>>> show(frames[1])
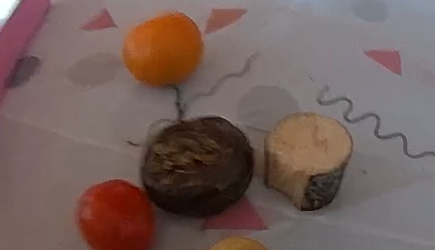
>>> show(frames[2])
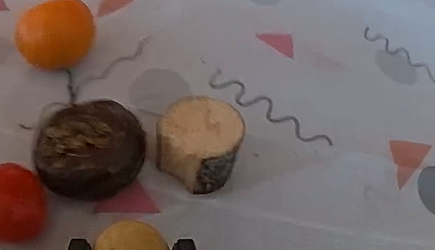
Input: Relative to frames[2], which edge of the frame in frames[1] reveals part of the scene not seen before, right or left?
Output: left
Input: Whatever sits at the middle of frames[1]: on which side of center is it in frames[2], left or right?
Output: left
